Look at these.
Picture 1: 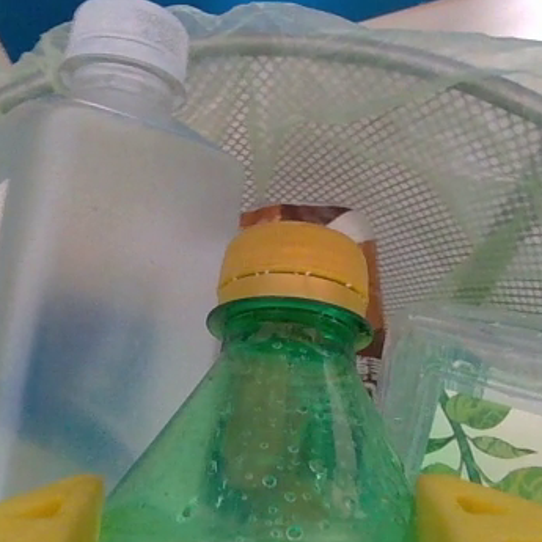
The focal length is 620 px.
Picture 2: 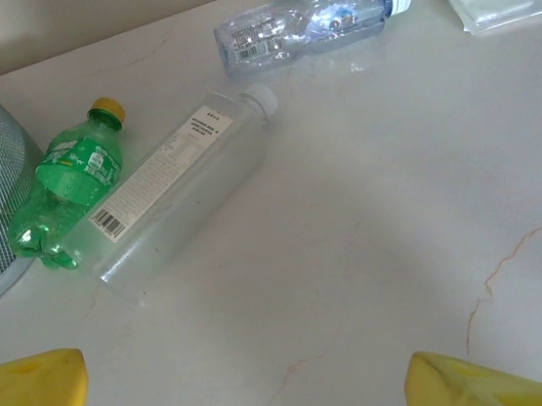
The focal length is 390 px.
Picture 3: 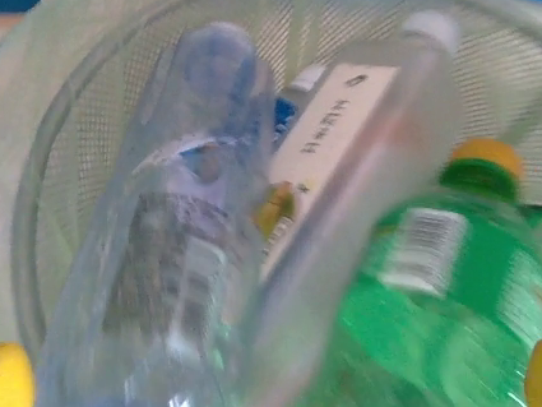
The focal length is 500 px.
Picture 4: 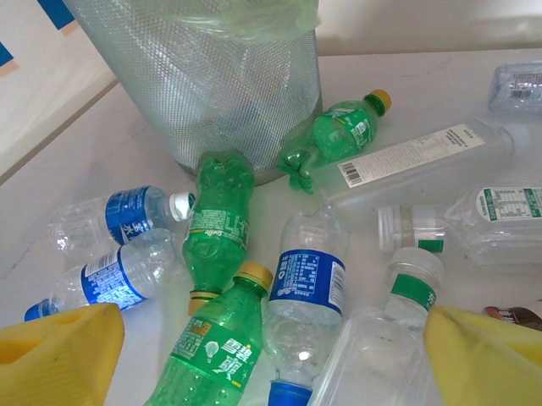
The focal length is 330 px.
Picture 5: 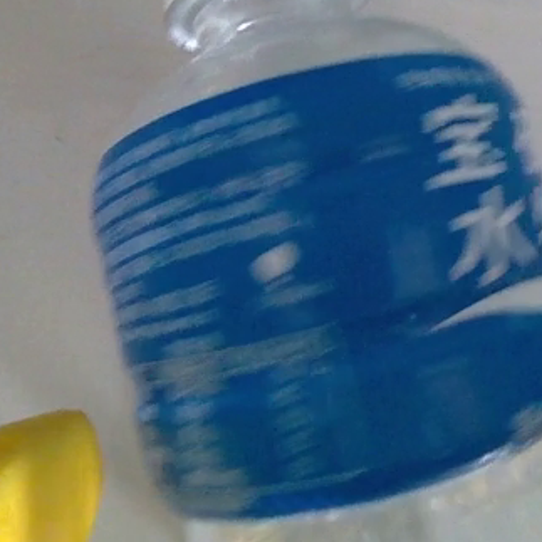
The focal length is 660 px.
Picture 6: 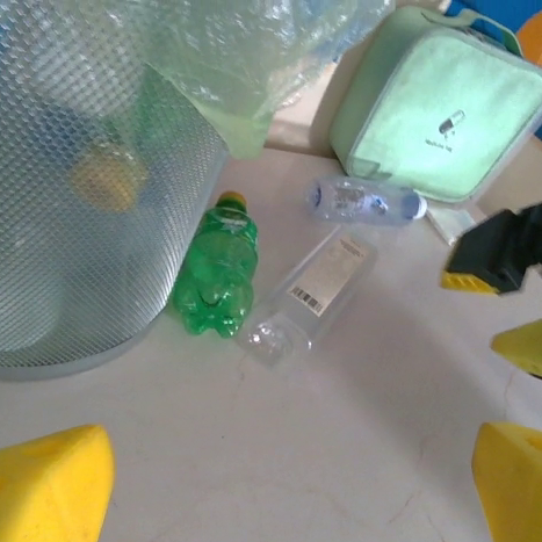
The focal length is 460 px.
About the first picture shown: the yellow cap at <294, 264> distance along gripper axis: 2.6 cm
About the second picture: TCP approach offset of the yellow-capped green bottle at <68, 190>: 21.1 cm
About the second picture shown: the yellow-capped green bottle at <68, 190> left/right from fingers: left 13.9 cm
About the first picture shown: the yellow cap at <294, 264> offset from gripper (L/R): right 0.6 cm
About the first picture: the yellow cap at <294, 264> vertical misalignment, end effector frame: up 2.9 cm
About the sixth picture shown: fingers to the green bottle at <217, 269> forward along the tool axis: 25.1 cm
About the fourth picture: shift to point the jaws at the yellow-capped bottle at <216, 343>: left 3.9 cm; down 11.7 cm
